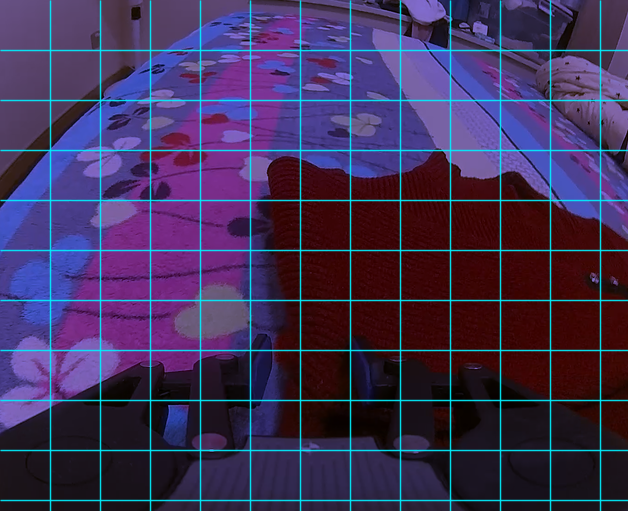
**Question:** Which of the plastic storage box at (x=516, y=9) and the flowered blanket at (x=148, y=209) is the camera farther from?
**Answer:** The plastic storage box

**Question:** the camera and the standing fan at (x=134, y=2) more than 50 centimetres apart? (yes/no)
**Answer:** Yes

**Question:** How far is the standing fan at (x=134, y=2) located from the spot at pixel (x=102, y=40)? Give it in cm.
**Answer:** 28.0 centimetres

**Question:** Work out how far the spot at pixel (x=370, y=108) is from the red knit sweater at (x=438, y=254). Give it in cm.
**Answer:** 32.3 centimetres

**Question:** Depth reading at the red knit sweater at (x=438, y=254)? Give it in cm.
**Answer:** 23.0 centimetres

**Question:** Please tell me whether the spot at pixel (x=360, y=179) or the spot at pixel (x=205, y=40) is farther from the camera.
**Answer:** The spot at pixel (x=205, y=40)

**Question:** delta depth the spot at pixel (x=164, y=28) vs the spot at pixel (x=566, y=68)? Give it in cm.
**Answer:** 53.5 centimetres

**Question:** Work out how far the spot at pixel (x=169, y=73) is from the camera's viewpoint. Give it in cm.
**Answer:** 47.5 centimetres

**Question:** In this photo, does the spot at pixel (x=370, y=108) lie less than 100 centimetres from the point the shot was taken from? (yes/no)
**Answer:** Yes

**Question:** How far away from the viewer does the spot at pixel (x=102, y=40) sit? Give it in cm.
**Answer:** 126.9 centimetres

